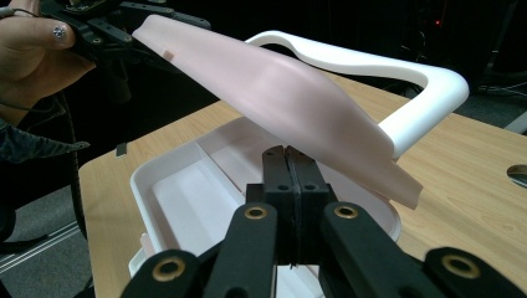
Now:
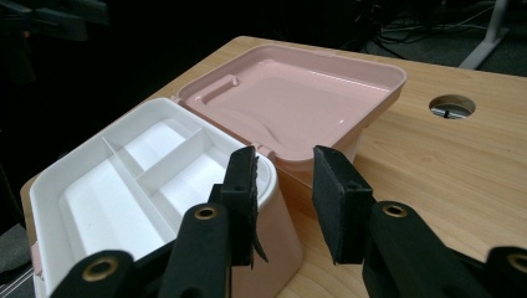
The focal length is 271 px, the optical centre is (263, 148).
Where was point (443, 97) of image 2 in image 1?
[521, 166]
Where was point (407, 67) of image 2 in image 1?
[479, 128]
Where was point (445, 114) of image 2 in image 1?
[525, 184]
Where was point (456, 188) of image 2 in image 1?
out of view
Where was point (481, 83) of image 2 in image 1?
out of view
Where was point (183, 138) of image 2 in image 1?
hidden
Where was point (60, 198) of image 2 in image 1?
[148, 192]
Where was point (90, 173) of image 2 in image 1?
[177, 173]
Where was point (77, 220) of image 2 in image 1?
[169, 218]
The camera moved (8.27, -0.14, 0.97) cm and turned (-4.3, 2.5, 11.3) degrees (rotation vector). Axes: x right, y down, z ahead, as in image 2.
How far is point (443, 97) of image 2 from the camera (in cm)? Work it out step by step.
In image 1: (521, 166)
Lens distortion: small
Without the rotation = (521, 166) rotated by (4.3, -2.5, -11.3) degrees = (497, 97)
Disparity in x = 497 - 443 = 54 px
Pixels from centre = 497 - 263 = 234 px
Depth = (focal length * move right - pixels from centre * move ahead) / disparity = (271 * 8.27 - 234 * 0.97) / 54 = (2241.17 - 226.98) / 54 = 2014.19 / 54 = 37.3 cm
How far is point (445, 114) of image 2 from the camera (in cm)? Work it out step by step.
In image 1: (525, 184)
Lens distortion: small
Without the rotation = (525, 184) rotated by (4.3, -2.5, -11.3) degrees = (503, 114)
Disparity in x = 503 - 445 = 58 px
Pixels from centre = 503 - 263 = 240 px
Depth = (focal length * move right - pixels from centre * move ahead) / disparity = (271 * 8.27 - 240 * 0.97) / 58 = (2241.17 - 232.8) / 58 = 2008.37 / 58 = 34.6 cm
